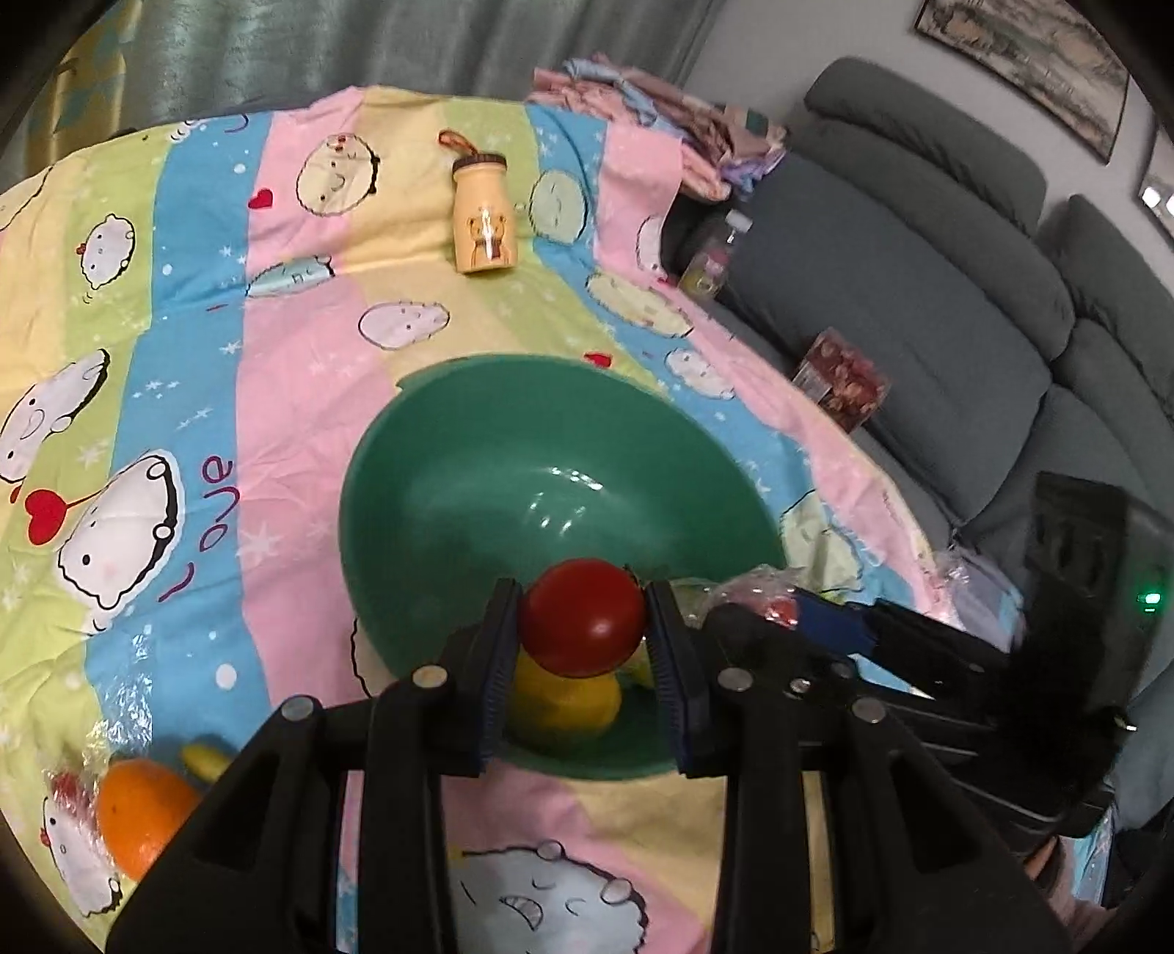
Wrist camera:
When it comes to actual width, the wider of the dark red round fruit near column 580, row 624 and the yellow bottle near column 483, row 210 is the yellow bottle.
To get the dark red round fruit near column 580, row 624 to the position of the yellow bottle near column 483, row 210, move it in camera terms 11 centimeters left, 32 centimeters up and 31 centimeters forward.
